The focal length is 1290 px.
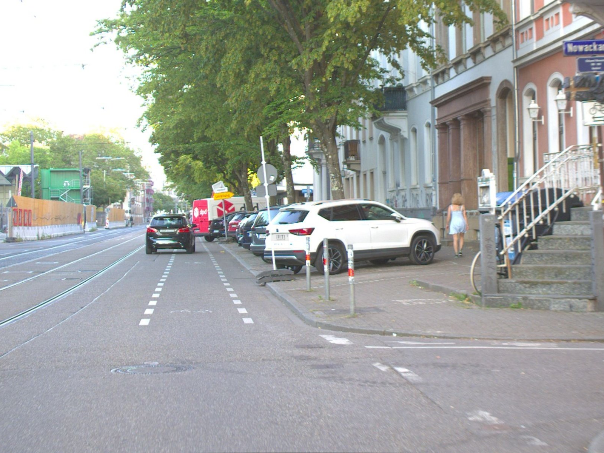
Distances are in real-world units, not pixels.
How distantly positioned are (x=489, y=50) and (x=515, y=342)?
2284cm

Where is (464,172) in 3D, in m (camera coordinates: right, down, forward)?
(5.05, -1.67, 40.10)

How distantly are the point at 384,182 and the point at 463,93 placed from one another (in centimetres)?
1950

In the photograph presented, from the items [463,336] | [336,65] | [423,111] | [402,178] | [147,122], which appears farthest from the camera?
[147,122]

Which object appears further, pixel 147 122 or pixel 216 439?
pixel 147 122

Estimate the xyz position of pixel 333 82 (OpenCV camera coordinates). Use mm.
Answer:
(756, -3413, 30978)

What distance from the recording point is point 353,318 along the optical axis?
1685 cm

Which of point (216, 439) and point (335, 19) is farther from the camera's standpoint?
point (335, 19)

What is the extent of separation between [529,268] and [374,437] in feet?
31.0

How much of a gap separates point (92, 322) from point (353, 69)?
14.5 meters

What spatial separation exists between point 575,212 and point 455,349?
18.3ft

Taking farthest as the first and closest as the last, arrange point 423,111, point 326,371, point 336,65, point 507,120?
point 423,111
point 507,120
point 336,65
point 326,371

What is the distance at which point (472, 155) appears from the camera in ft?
126

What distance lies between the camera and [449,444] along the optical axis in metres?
8.28

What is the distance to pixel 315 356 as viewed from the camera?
516 inches

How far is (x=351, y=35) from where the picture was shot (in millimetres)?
28038

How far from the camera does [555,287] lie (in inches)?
670

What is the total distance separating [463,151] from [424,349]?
89.1 feet

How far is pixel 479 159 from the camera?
38254mm

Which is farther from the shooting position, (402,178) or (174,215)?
(402,178)

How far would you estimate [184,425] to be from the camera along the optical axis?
8960 mm

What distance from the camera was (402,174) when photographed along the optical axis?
173 feet

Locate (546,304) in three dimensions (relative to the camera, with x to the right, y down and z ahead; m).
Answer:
(3.16, 0.99, 16.73)
